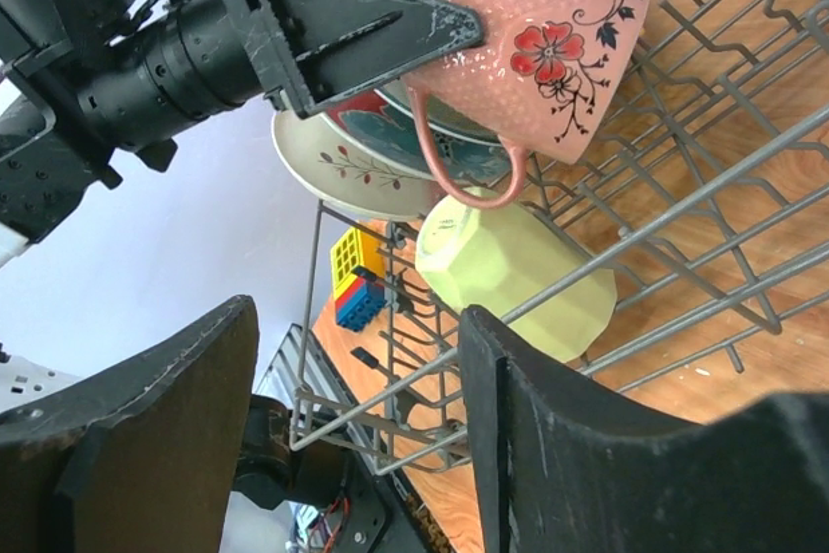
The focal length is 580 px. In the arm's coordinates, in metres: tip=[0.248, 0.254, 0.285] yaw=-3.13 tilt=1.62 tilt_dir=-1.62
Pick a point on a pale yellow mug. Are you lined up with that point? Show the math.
Pale yellow mug: pixel (513, 273)
Where the gripper would land if lowered straight down: (824, 524)
Offset right in the image ≈ -0.053 m
Offset up in the image ≈ 0.124 m
Image right, in the arm's axes = (cos(yaw), sin(yaw)) = (cos(-3.13), sin(-3.13)) = (-1.000, -0.012)
Image up, in the arm's axes = (-sin(yaw), cos(yaw)) = (0.012, -1.000)
Move = offset right × image right + offset up × image up = -0.053 × (-1.000, -0.012) + 0.124 × (0.012, -1.000) = (0.054, -0.123) m
Goal = tip + move = (0.248, 0.254) + (0.054, -0.123) = (0.302, 0.131) m
Length of the move = √(0.054² + (-0.123)²) = 0.134 m
Lined up (within 0.02 m)? 0.134 ≥ 0.02, so no
